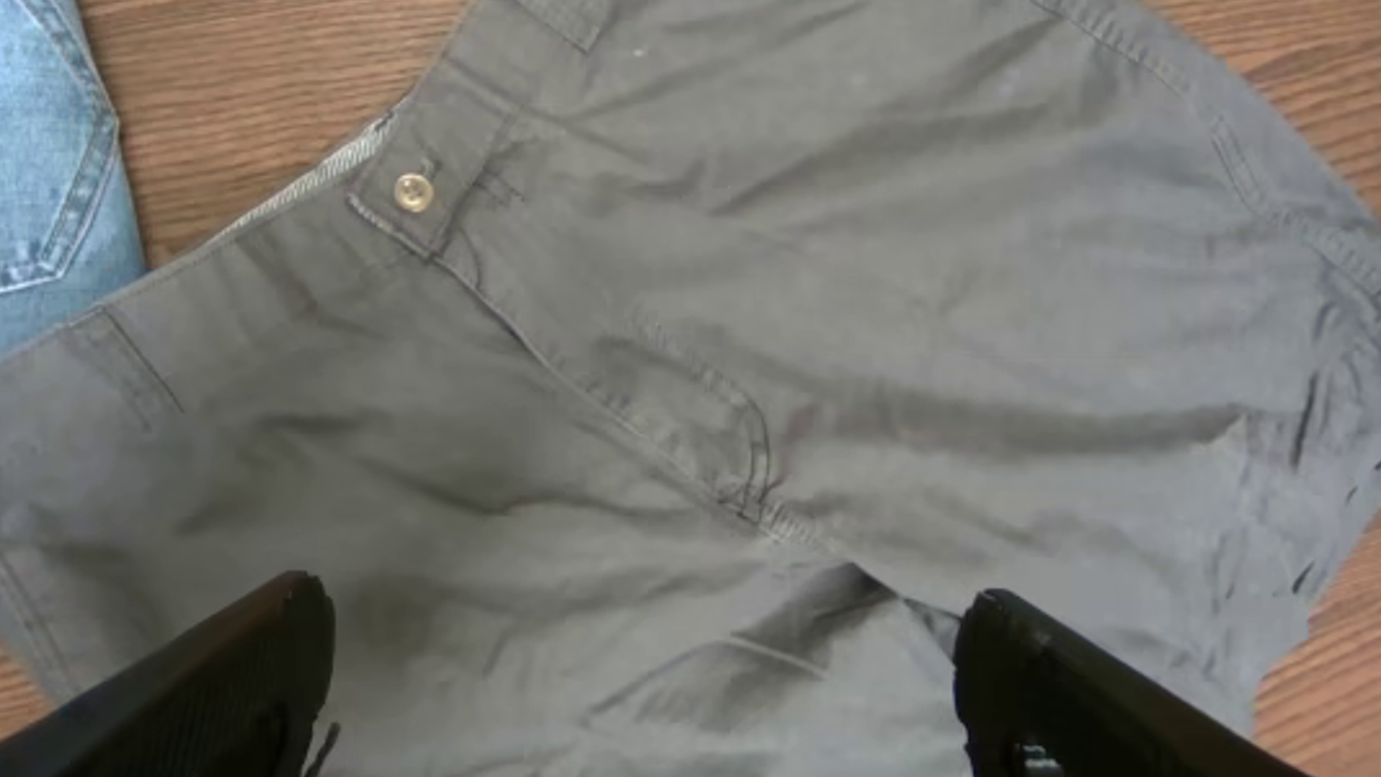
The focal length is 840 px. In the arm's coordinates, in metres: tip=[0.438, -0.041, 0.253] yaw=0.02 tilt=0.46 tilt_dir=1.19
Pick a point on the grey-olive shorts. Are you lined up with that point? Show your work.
Grey-olive shorts: pixel (829, 303)
Where the gripper would land: (527, 384)
Offset right in the picture ≈ 0.133 m
Offset up in the picture ≈ 0.035 m
Picture right, in the arm's axes = (cos(yaw), sin(yaw)) = (cos(0.02), sin(0.02)) = (1.000, 0.020)
Picture up, in the arm's axes = (-sin(yaw), cos(yaw)) = (-0.020, 1.000)
Move = offset right × picture right + offset up × picture up = 0.133 × (1.000, 0.020) + 0.035 × (-0.020, 1.000) = (0.132, 0.038) m
New position = tip + move = (0.438, -0.041) + (0.132, 0.038) = (0.570, -0.003) m
Distance to move = √(0.132² + 0.038²) = 0.137 m
Lined up (within 0.02 m)? 0.137 ≥ 0.02, so no
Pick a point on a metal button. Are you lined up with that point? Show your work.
Metal button: pixel (416, 192)
Where the gripper would land: (527, 384)
Offset right in the picture ≈ -0.045 m
Offset up in the picture ≈ 0.078 m
Picture right, in the arm's axes = (cos(yaw), sin(yaw)) = (cos(0.02), sin(0.02)) = (1.000, 0.020)
Picture up, in the arm's axes = (-sin(yaw), cos(yaw)) = (-0.020, 1.000)
Move = offset right × picture right + offset up × picture up = -0.045 × (1.000, 0.020) + 0.078 × (-0.020, 1.000) = (-0.047, 0.077) m
New position = tip + move = (0.438, -0.041) + (-0.047, 0.077) = (0.391, 0.036) m
Distance to move = √((-0.047)² + 0.077²) = 0.090 m
Lined up (within 0.02 m)? 0.090 ≥ 0.02, so no
